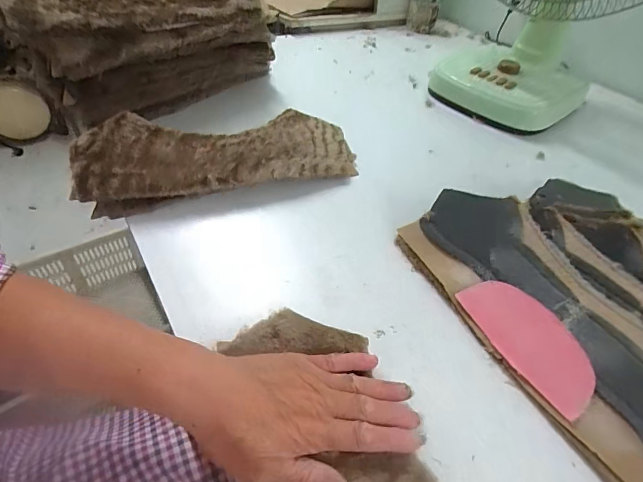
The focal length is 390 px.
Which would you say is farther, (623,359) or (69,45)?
(69,45)

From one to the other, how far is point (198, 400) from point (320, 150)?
366mm

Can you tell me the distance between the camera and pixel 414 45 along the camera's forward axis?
978mm

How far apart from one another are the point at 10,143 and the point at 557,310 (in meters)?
2.071

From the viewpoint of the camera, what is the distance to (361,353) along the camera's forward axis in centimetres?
33.6

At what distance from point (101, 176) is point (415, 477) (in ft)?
1.425

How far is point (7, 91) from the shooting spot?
1.611 metres

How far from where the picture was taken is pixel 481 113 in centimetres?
69.0

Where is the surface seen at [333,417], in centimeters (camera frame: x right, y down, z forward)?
(0.9, 13.0, 28.6)

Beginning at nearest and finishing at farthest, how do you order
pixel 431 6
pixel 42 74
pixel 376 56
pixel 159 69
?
1. pixel 42 74
2. pixel 159 69
3. pixel 376 56
4. pixel 431 6

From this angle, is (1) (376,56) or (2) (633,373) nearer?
(2) (633,373)

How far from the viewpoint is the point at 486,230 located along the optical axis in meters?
0.406

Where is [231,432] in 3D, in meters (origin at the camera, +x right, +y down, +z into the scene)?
(-0.059, 0.126, 0.256)

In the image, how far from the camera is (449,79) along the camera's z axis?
73.2cm

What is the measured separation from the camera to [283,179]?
50.2 centimetres

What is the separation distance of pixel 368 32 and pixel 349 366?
3.092ft

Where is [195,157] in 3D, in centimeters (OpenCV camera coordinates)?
(-16.1, -10.7, 49.4)

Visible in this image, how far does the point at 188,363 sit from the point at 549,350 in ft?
0.998

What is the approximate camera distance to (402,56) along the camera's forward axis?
36.14 inches

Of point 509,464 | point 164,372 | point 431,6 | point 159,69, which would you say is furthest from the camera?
point 431,6

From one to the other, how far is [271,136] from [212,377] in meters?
0.356

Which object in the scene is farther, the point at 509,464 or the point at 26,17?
the point at 26,17

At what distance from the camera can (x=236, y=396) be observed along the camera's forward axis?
10.51 inches
